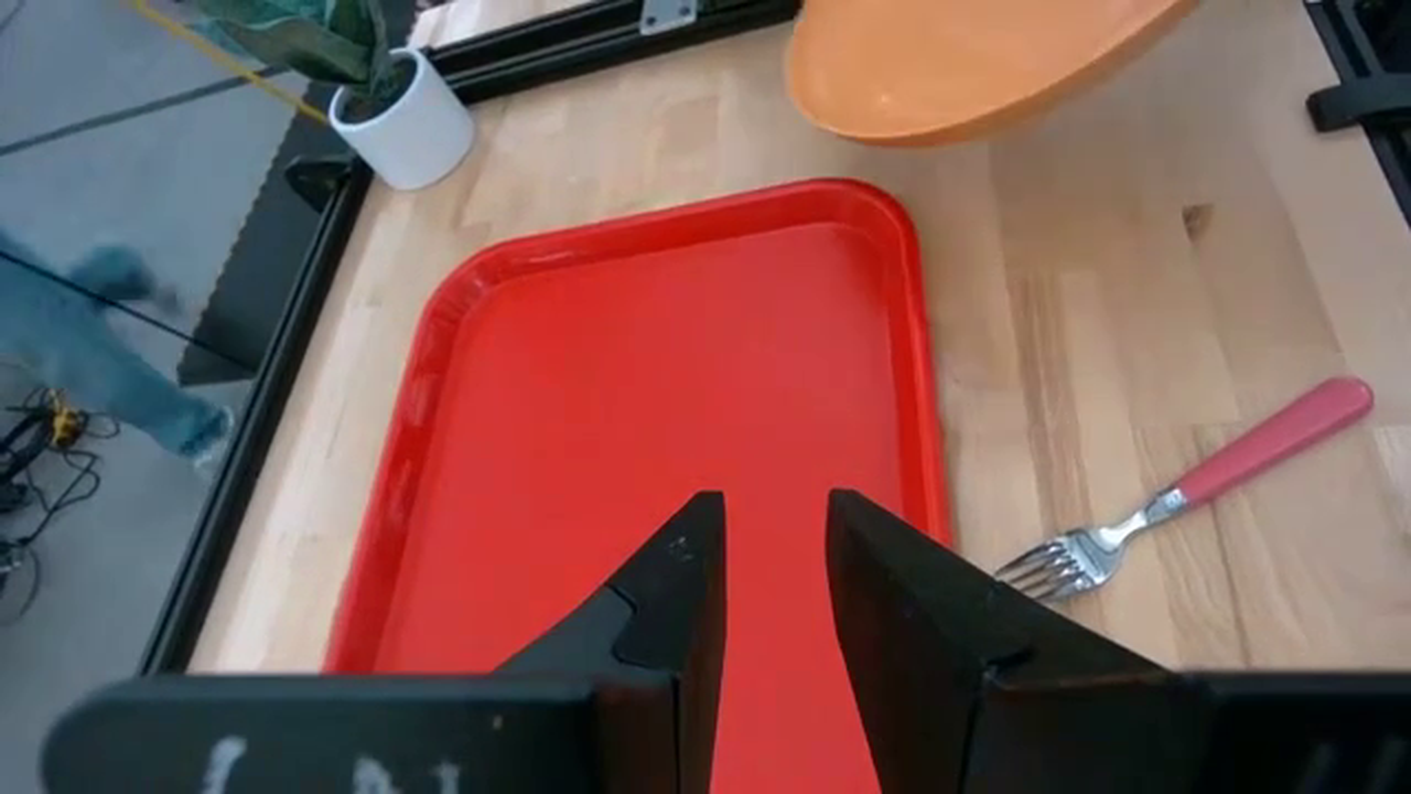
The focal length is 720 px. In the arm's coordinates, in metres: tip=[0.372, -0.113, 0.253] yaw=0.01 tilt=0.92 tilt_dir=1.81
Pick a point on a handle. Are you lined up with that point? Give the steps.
Handle: at (1334, 404)
Spot straight below the gripper: (900, 727)
Offset right in the image ≈ 0.209 m
Offset up in the image ≈ 0.123 m
Image right, in the arm's axes = (cos(yaw), sin(yaw)) = (cos(0.01), sin(0.01)) = (1.000, 0.010)
Image up, in the arm's axes = (-sin(yaw), cos(yaw)) = (-0.010, 1.000)
Move = offset right · image right + offset up · image up = 0.209 · (1.000, 0.010) + 0.123 · (-0.010, 1.000) = (0.208, 0.125) m
Goal = tip + move = (0.372, -0.113) + (0.208, 0.125) = (0.580, 0.012) m
Distance to move = √(0.208² + 0.125²) = 0.243 m
Lined up (within 0.02 m)? 0.243 ≥ 0.02, so no
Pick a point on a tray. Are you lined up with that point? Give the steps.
Tray: at (669, 353)
Spot straight below the gripper: (900, 727)
Offset right in the image ≈ -0.117 m
Offset up in the image ≈ 0.225 m
Image right, in the arm's axes = (cos(yaw), sin(yaw)) = (cos(0.01), sin(0.01)) = (1.000, 0.010)
Image up, in the arm's axes = (-sin(yaw), cos(yaw)) = (-0.010, 1.000)
Move = offset right · image right + offset up · image up = -0.117 · (1.000, 0.010) + 0.225 · (-0.010, 1.000) = (-0.119, 0.224) m
Goal = tip + move = (0.372, -0.113) + (-0.119, 0.224) = (0.253, 0.111) m
Distance to move = √((-0.119)² + 0.224²) = 0.254 m
Lined up (within 0.02 m)? 0.254 ≥ 0.02, so no
